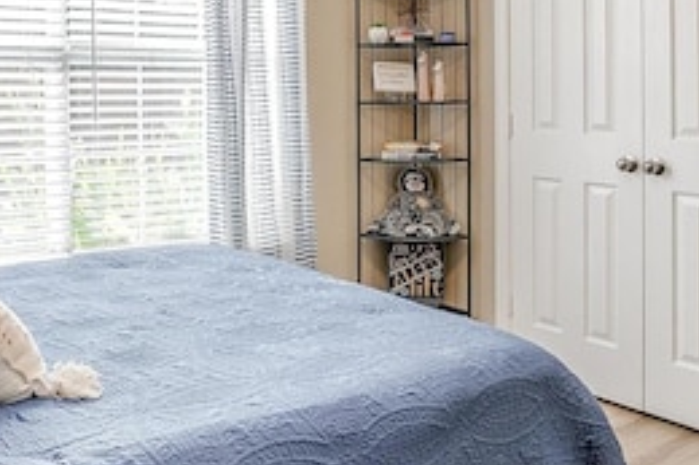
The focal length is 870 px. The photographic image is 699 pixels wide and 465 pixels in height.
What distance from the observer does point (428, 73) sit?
395cm

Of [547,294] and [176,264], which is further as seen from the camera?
[547,294]

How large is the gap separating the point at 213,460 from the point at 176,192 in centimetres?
215

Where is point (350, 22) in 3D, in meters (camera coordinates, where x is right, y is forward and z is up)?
(0.00, 3.89, 0.96)

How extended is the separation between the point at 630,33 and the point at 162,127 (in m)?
1.83

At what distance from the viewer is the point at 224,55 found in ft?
11.0

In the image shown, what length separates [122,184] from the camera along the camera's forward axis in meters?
3.29

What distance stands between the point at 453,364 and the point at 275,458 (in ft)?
1.48

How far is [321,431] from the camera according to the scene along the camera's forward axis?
153 centimetres

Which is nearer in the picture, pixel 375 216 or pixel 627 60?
pixel 627 60

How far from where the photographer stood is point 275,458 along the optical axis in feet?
4.81

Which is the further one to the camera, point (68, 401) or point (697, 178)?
point (697, 178)

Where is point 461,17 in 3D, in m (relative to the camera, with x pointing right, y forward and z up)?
(0.50, 3.90, 0.99)

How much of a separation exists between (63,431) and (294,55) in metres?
2.37

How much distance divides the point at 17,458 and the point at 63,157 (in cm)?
196

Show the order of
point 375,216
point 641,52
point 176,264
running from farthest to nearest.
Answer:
point 375,216, point 641,52, point 176,264

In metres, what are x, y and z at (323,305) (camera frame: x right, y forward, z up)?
(-0.07, 2.21, -0.17)

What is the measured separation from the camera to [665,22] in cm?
314

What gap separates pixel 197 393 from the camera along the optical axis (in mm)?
1609

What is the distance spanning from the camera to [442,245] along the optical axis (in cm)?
412

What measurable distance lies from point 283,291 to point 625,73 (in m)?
1.73

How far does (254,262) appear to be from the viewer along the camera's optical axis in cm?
275

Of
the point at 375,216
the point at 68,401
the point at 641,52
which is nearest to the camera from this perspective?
the point at 68,401
